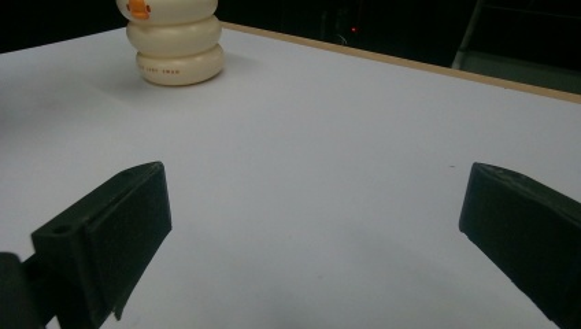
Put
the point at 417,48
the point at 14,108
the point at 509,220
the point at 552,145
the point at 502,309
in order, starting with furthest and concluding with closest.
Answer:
1. the point at 417,48
2. the point at 14,108
3. the point at 552,145
4. the point at 502,309
5. the point at 509,220

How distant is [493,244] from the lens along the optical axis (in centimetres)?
7.9

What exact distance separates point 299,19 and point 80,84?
145.5 cm

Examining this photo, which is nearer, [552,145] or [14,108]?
[552,145]

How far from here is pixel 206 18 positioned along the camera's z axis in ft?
1.054

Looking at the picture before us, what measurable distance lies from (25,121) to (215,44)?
0.660ft

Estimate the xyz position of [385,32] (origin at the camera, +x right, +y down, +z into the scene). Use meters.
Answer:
(0.541, -0.746, 1.676)

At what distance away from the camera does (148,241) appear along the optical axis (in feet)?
0.258

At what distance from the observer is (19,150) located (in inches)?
9.38

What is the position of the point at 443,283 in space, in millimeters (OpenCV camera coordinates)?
(77, 60, 149)

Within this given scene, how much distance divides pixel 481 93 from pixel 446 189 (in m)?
0.186

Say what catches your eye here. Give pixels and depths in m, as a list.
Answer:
- holder (178, 43): 0.306 m

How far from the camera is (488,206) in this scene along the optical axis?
0.080m

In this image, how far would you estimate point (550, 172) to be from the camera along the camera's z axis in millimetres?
219

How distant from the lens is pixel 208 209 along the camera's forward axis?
0.189 metres

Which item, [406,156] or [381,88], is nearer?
[406,156]

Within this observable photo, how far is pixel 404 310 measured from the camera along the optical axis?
0.138 m

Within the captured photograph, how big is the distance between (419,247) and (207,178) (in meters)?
0.143
